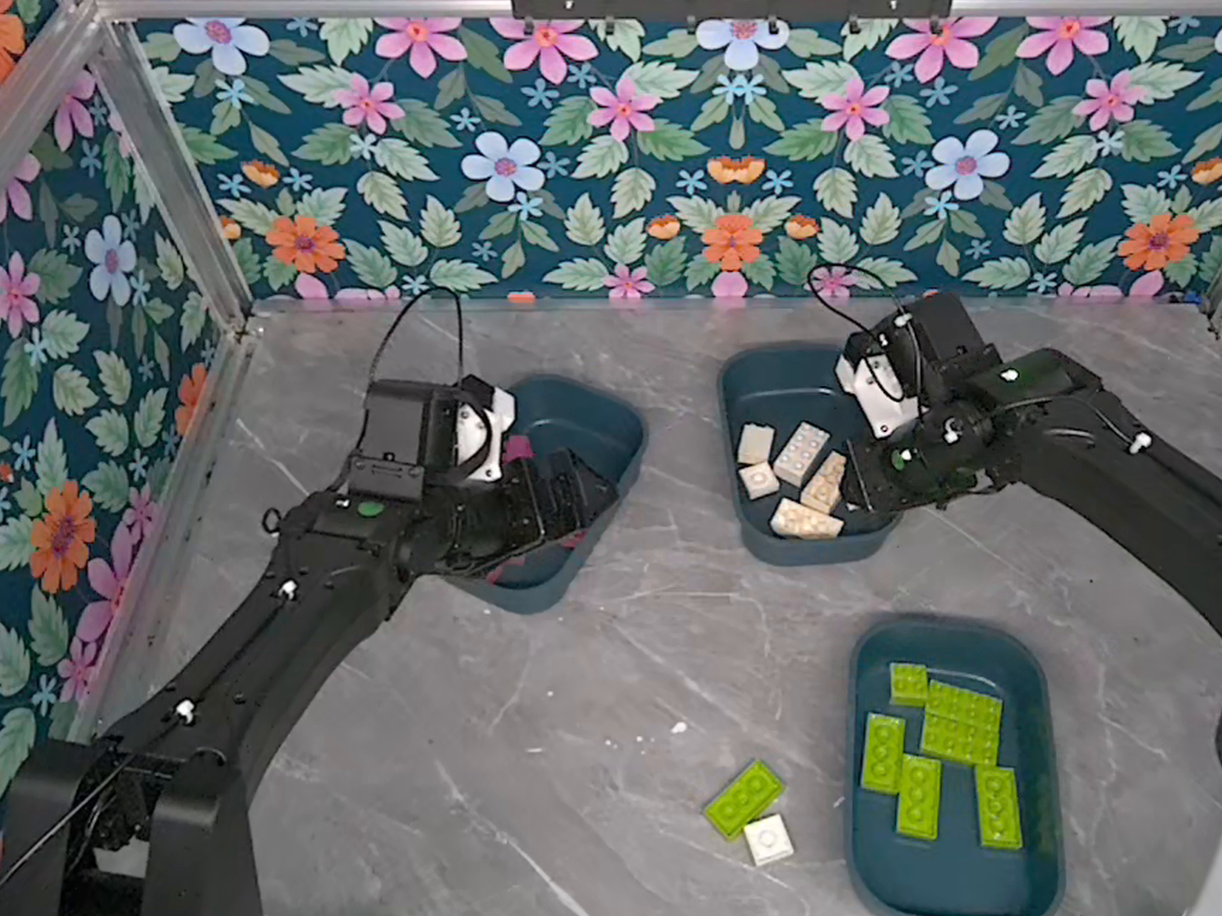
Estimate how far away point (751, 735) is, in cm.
89.9
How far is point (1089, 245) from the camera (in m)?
1.195
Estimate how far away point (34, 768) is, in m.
0.436
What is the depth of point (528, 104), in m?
1.055
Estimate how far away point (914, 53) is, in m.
1.014
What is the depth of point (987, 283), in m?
1.239
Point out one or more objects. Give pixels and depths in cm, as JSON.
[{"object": "green long brick", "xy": [919, 789], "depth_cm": 86.1}, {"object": "green long brick", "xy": [885, 751], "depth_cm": 88.4}, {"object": "green long brick", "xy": [756, 786], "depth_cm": 87.0}, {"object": "white small brick", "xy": [768, 840], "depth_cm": 83.7}, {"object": "black bracket on rail", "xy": [693, 6], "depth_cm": 93.3}]
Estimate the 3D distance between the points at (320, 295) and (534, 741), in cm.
63.0
